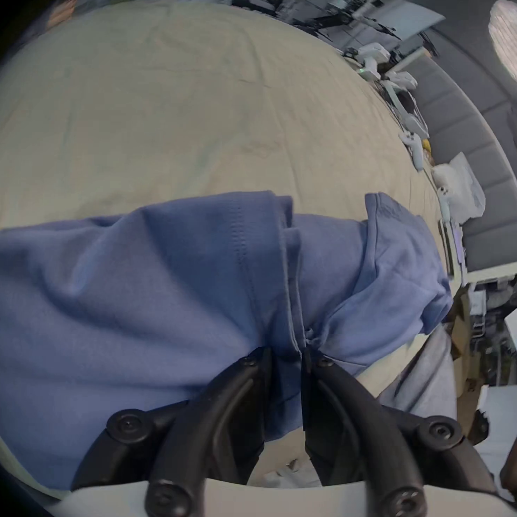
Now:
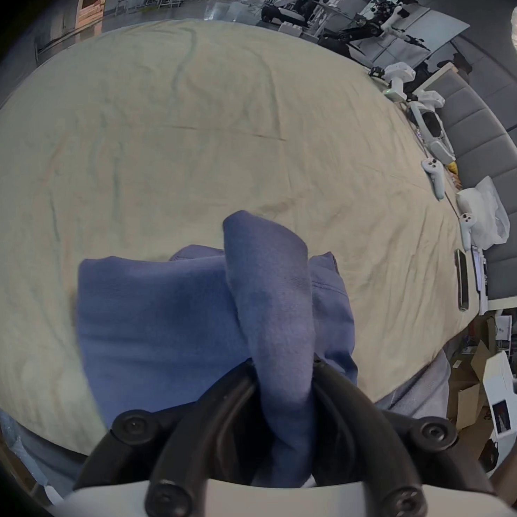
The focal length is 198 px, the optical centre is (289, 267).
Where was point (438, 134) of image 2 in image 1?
[412, 112]
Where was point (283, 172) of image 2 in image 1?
[271, 114]
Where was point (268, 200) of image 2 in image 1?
[257, 137]
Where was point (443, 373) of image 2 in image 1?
[444, 343]
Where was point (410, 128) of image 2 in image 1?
[385, 105]
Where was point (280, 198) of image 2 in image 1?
[271, 137]
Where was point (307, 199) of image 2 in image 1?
[300, 143]
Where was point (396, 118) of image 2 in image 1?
[371, 93]
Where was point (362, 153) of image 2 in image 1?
[347, 114]
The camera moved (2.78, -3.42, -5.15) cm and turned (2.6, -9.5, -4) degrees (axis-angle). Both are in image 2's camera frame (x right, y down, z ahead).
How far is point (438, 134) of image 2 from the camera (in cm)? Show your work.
Same point in image 1: (412, 112)
Lens distortion: too large to triangulate
Depth ≈ 51.4 cm
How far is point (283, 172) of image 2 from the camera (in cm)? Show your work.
Same point in image 1: (271, 114)
Lens distortion: too large to triangulate
Depth ≈ 22.0 cm
